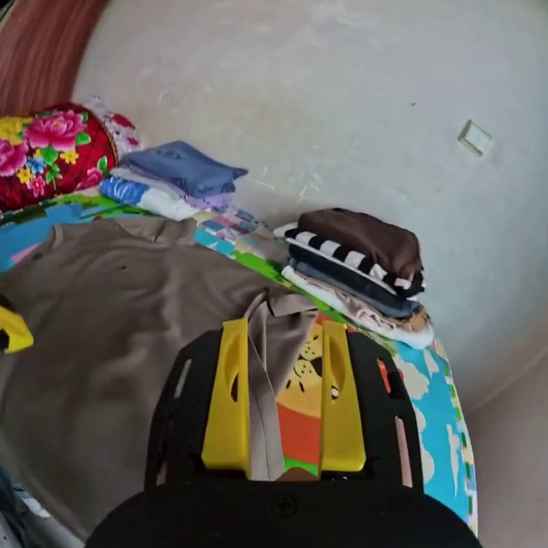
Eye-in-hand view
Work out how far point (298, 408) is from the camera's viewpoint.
Point (298, 408) sits about 302 millimetres away.

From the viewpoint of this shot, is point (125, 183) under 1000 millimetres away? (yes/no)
yes

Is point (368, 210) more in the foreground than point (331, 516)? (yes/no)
no

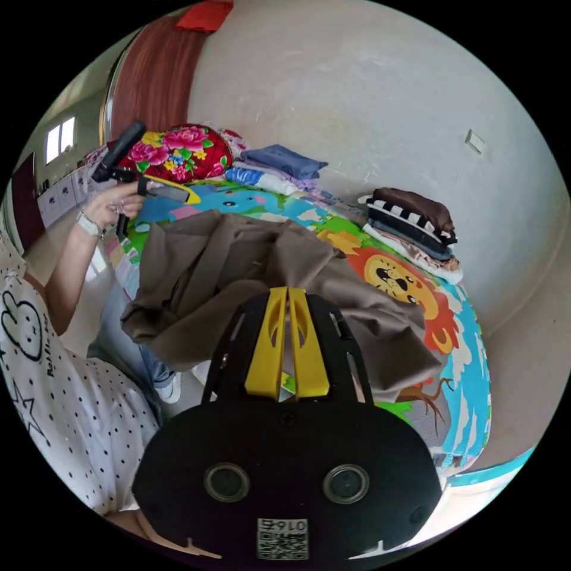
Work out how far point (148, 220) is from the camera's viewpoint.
Point (148, 220) sits about 372 millimetres away.

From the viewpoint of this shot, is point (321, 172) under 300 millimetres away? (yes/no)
no

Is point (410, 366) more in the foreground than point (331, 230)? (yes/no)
yes

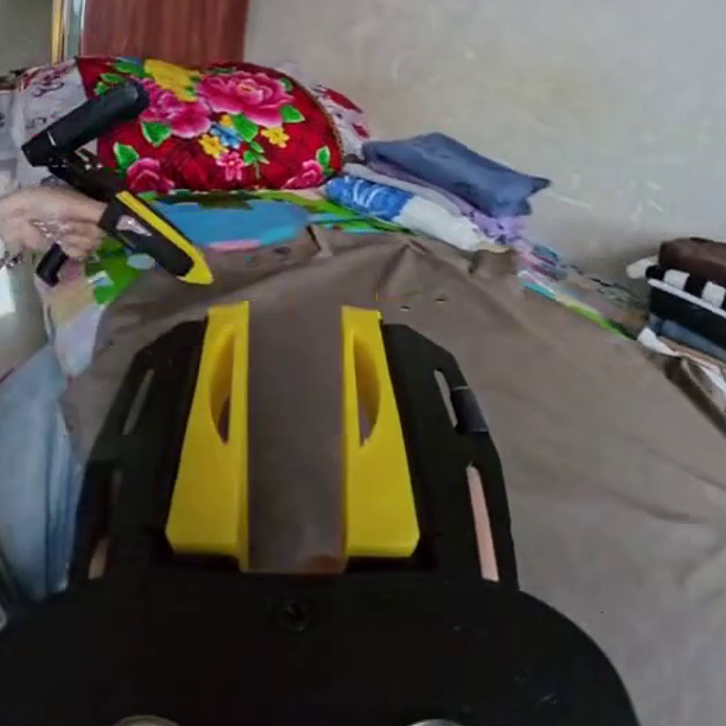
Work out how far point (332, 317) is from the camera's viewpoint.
Point (332, 317) sits about 413 millimetres away.

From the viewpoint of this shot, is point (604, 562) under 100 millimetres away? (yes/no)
no

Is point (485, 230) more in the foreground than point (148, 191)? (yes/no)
no

